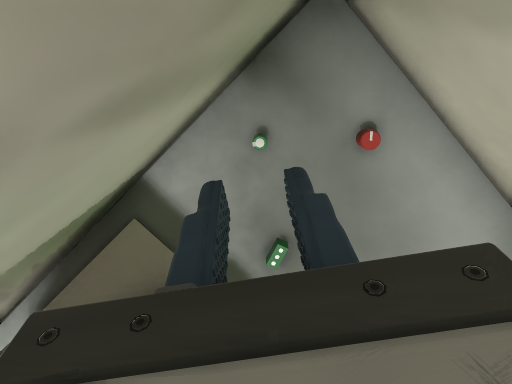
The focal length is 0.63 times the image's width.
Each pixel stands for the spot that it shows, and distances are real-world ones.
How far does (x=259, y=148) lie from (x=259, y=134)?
1.4cm

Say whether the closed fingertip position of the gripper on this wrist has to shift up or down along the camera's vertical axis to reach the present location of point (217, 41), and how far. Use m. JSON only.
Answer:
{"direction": "up", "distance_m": 0.074}

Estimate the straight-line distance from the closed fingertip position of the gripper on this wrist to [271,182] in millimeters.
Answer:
157

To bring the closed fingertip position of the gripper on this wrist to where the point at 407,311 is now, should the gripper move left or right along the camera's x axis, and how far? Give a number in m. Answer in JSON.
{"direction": "right", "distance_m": 0.029}

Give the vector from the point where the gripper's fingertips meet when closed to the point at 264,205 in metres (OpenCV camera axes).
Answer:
(0.009, 0.014, 0.163)

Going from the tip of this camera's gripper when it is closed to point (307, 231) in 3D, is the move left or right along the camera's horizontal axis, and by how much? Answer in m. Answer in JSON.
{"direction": "right", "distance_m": 0.018}

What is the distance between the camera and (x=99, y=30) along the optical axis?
0.070m

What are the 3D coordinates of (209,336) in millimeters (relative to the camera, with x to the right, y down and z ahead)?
(-9, 29, 65)

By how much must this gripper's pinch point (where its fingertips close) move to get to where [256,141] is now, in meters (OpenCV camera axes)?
(0.000, -0.044, 0.125)

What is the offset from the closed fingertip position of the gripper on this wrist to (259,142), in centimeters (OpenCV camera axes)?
(0.3, -4.3, 12.5)

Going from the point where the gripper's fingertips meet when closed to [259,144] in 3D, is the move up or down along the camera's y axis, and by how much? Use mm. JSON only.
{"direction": "up", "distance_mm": 42}

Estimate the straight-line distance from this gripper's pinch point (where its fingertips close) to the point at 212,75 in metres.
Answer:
0.106

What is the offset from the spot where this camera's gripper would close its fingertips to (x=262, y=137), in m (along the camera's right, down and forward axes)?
(0.006, -0.048, 0.124)

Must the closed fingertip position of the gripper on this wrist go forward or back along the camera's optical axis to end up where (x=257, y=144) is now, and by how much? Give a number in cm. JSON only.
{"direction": "forward", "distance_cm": 12.5}

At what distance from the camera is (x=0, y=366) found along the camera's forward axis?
0.067 m

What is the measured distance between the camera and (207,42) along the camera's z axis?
148 mm

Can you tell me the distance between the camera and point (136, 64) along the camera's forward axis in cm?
10.2

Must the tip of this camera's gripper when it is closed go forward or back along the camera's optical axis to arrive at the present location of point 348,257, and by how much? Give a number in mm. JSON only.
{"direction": "back", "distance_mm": 68}
